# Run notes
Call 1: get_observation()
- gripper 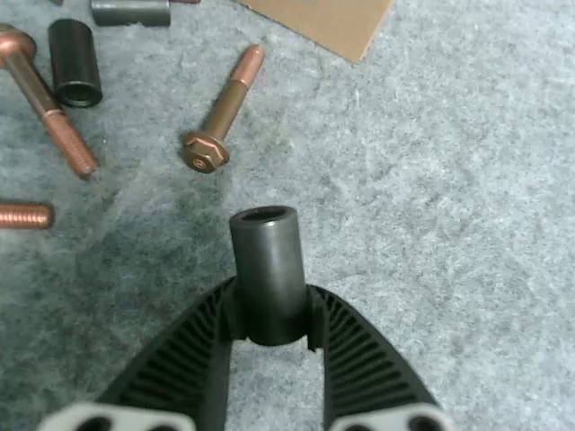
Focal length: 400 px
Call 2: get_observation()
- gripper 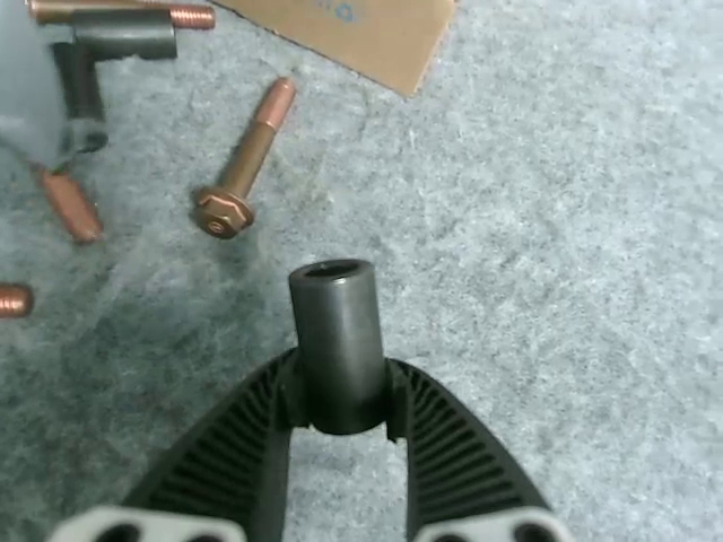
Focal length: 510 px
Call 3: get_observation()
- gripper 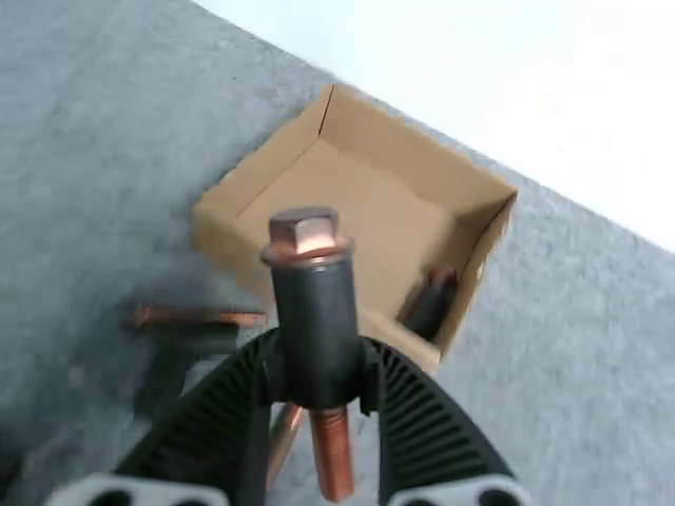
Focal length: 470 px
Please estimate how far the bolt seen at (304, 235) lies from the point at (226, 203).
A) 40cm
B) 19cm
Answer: B
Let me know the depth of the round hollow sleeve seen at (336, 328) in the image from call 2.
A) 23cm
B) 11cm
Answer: B
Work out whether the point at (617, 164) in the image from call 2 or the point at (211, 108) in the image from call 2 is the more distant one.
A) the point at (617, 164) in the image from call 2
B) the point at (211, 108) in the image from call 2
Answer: A
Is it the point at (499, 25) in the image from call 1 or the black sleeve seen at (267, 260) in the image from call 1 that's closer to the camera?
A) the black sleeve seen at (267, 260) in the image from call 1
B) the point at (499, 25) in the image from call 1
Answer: A
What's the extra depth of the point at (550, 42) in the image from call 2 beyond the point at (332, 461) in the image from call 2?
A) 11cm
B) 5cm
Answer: A
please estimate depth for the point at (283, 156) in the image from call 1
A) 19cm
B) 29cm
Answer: A
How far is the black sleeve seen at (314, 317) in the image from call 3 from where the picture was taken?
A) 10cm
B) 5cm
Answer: A
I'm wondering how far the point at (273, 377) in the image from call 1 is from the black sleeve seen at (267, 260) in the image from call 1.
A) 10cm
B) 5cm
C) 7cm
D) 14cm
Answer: C
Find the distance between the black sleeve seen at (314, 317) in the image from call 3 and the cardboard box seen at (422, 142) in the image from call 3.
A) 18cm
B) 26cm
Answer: B
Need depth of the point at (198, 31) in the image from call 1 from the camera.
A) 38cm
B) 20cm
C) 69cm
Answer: B
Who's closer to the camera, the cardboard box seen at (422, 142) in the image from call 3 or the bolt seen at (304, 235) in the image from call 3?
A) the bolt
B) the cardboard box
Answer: A
